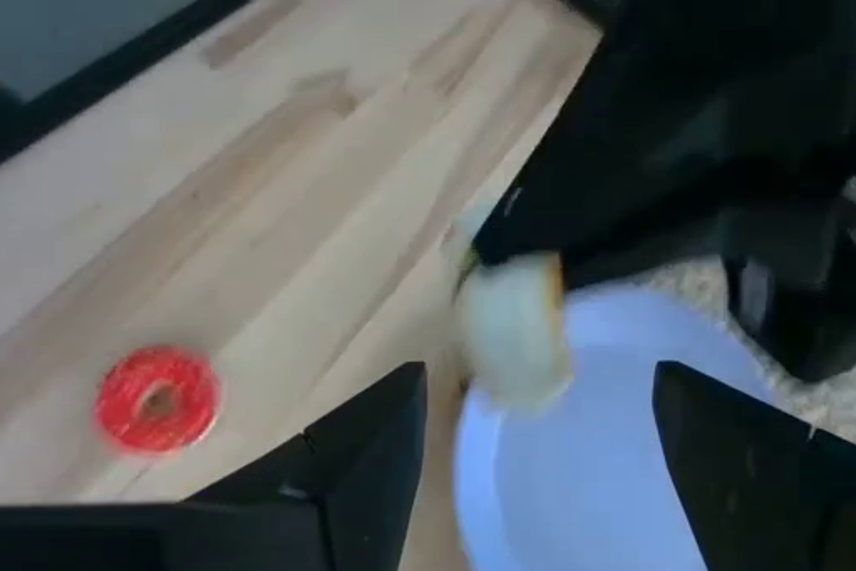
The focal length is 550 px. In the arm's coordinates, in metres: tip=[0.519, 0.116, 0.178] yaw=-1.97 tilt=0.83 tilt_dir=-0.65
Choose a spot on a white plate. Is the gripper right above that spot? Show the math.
White plate: at (568, 509)
Spot straight below the gripper: (539, 400)
Error right in the image ~ 0.072 m
Error up in the image ~ -0.010 m
Image right, in the arm's axes = (cos(yaw), sin(yaw)) = (cos(-1.97), sin(-1.97)) = (-0.389, -0.921)
Image up, in the arm's axes = (-sin(yaw), cos(yaw)) = (0.921, -0.389)
Move = error right * image right + error up * image up = 0.072 * (-0.389, -0.921) + (-0.010) * (0.921, -0.389) = (-0.037, -0.062) m
New position = tip + move = (0.519, 0.116) + (-0.037, -0.062) = (0.482, 0.054) m
Distance to move = sqrt((-0.037)**2 + (-0.062)**2) = 0.072 m
Lined up (within 0.02 m)? 0.072 >= 0.02, so no
